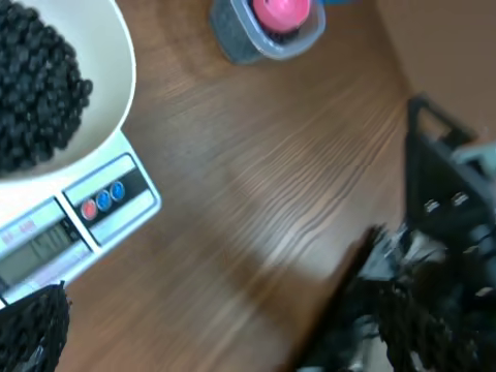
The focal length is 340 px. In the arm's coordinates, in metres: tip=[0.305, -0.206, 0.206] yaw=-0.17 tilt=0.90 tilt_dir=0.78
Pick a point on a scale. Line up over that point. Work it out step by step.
Scale: pixel (22, 233)
Going straight down, the gripper lands at: (67, 280)
Gap right in the image ≈ -0.038 m
Gap up in the image ≈ 0.033 m
Image right, in the arm's axes = (cos(yaw), sin(yaw)) = (cos(-0.17), sin(-0.17)) = (0.986, -0.169)
Image up, in the arm's axes = (-sin(yaw), cos(yaw)) = (0.169, 0.986)
Move = gap right · image right + gap up · image up = -0.038 · (0.986, -0.169) + 0.033 · (0.169, 0.986) = (-0.032, 0.039) m
Goal = tip + move = (0.305, -0.206) + (-0.032, 0.039) = (0.273, -0.167) m
Distance to move = √((-0.032)² + 0.039²) = 0.050 m
Already lined up (within 0.02 m)? 0.050 ≥ 0.02, so no
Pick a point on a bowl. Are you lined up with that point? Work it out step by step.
Bowl: pixel (89, 22)
Going straight down, the gripper lands at: (67, 280)
Gap right in the image ≈ -0.022 m (as if seen from straight overhead; perspective puts the point's pixel right of the landing spot)
Gap up in the image ≈ 0.179 m
Image right, in the arm's axes = (cos(yaw), sin(yaw)) = (cos(-0.17), sin(-0.17)) = (0.986, -0.169)
Image up, in the arm's axes = (-sin(yaw), cos(yaw)) = (0.169, 0.986)
Move = gap right · image right + gap up · image up = -0.022 · (0.986, -0.169) + 0.179 · (0.169, 0.986) = (0.009, 0.180) m
Goal = tip + move = (0.305, -0.206) + (0.009, 0.180) = (0.314, -0.026) m
Distance to move = √(0.009² + 0.180²) = 0.180 m
Lined up (within 0.02 m)? 0.180 ≥ 0.02, so no
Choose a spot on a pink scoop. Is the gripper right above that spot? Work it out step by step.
Pink scoop: pixel (282, 14)
Going straight down, the gripper lands at: (67, 280)
Gap right in the image ≈ 0.198 m
Gap up in the image ≈ 0.316 m
Image right, in the arm's axes = (cos(yaw), sin(yaw)) = (cos(-0.17), sin(-0.17)) = (0.986, -0.169)
Image up, in the arm's axes = (-sin(yaw), cos(yaw)) = (0.169, 0.986)
Move = gap right · image right + gap up · image up = 0.198 · (0.986, -0.169) + 0.316 · (0.169, 0.986) = (0.249, 0.278) m
Goal = tip + move = (0.305, -0.206) + (0.249, 0.278) = (0.554, 0.072) m
Distance to move = √(0.249² + 0.278²) = 0.373 m
Lined up (within 0.02 m)? 0.373 ≥ 0.02, so no
